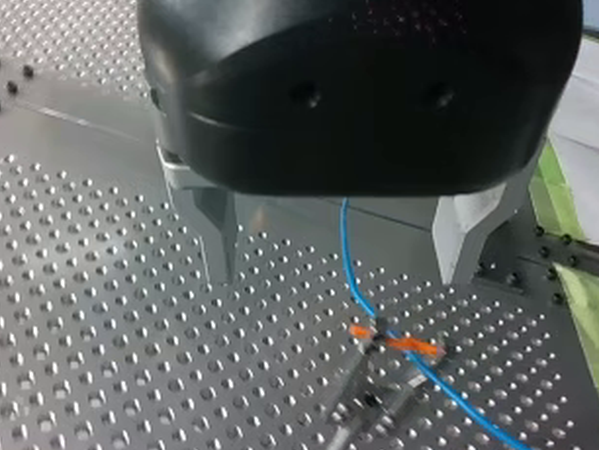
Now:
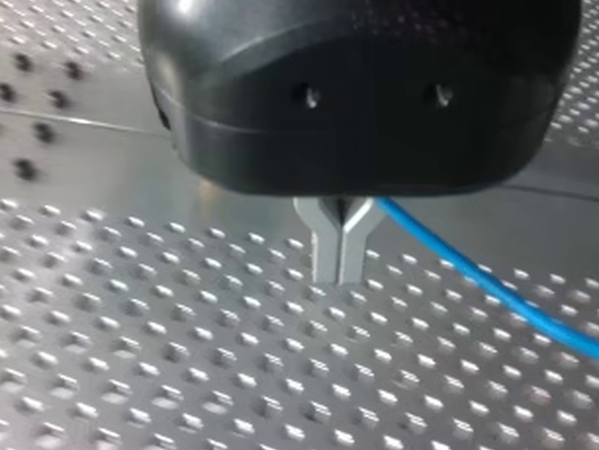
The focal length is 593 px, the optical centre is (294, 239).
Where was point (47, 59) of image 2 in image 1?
[13, 61]
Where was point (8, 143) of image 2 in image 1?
out of view
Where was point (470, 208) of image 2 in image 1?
[277, 202]
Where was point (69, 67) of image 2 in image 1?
[25, 69]
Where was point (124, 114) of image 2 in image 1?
[55, 104]
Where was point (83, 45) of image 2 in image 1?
[40, 57]
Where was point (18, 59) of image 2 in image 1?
out of view
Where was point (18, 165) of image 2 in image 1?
out of view
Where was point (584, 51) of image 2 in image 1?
hidden
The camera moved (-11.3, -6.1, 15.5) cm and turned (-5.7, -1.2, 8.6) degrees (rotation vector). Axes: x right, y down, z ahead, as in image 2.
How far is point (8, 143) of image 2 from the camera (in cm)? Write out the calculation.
Match in image 1: out of view, so can't triangulate
Depth ≈ 31.6 cm
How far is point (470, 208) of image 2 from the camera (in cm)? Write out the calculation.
Match in image 1: (277, 202)
Lens distortion: small
Corrected for the turn = (277, 202) rotated by (5.7, 1.2, -8.6) degrees = (279, 145)
Shift in x = 279 - 470 = -191 px
Pixels from centre = 279 - 294 = -15 px
Depth = (focal length · move right - pixels from centre · move ahead) / shift = (593 · (-11.3) - (-15) · 15.5) / (-191) = (-6700.9 - (-232.5)) / (-191) = -6468.4 / (-191) = 33.9 cm
